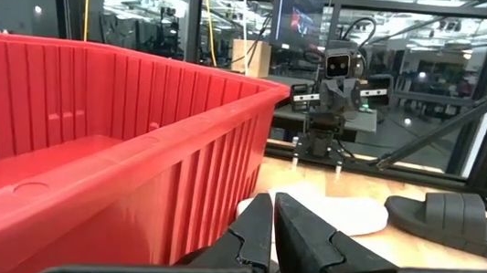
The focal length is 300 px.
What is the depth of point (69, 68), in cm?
58.5
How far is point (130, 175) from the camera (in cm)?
12.5
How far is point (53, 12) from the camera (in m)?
3.84
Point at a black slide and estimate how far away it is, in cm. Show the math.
Location: (445, 220)
Edge pixels: (453, 248), (469, 193)
Size in pixels = √((469 - 453)² + (248 - 193)²) = 57 px
Real size ≈ 9.5 cm
Depth = focal length · real size / size in pixels = 300 · 9.5 / 57 = 50.0 cm
